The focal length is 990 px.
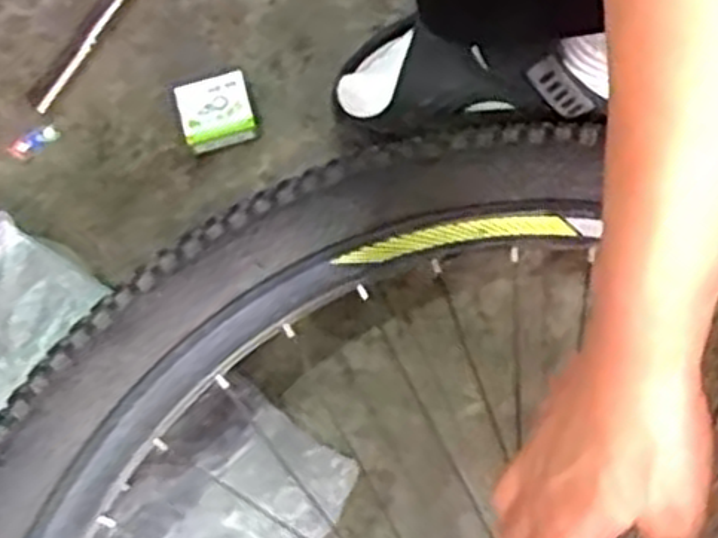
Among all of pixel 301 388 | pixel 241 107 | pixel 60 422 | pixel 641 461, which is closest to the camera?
pixel 641 461

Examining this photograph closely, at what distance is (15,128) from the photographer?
69.8 cm

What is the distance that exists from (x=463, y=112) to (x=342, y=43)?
0.482 feet

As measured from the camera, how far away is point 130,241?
655mm

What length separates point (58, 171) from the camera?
676 millimetres

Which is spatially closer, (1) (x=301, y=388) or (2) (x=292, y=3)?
(1) (x=301, y=388)

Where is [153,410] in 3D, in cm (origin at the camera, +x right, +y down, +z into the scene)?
(-10.6, 7.3, 53.8)

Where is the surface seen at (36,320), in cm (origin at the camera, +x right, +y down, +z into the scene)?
(-18.9, 2.9, 61.2)

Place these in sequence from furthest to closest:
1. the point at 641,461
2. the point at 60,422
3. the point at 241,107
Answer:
the point at 241,107
the point at 60,422
the point at 641,461

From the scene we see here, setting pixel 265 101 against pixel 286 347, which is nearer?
pixel 286 347

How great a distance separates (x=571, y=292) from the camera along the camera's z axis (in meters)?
0.607

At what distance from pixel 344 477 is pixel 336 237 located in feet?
0.427

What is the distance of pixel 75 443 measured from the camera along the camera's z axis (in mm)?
524

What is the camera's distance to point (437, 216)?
1.825 feet

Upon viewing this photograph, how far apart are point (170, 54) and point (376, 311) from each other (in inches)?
9.59

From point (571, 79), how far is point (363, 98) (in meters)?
0.136

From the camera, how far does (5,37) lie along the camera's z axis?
716 mm

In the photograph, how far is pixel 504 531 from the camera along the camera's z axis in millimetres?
472

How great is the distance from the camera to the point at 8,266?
0.616 m

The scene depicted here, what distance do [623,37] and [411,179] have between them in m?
0.250

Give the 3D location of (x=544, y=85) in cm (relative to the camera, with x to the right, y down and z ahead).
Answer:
(10.7, -10.6, 55.8)

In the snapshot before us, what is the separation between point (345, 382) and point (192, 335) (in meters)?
0.106

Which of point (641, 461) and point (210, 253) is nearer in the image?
point (641, 461)
